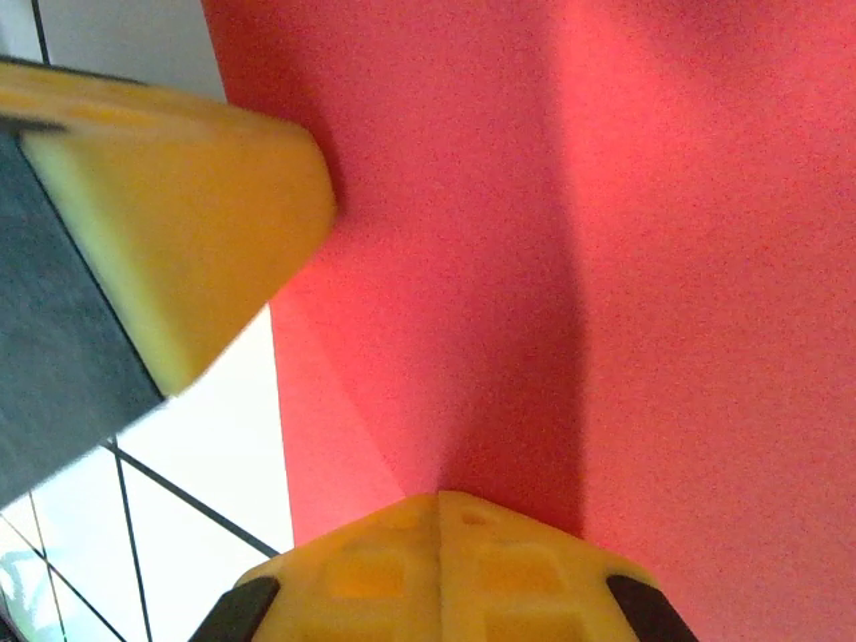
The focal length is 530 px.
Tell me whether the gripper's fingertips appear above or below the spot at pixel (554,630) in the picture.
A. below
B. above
B
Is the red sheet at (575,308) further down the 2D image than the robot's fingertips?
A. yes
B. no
B
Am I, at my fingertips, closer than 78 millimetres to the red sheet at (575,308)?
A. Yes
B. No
A
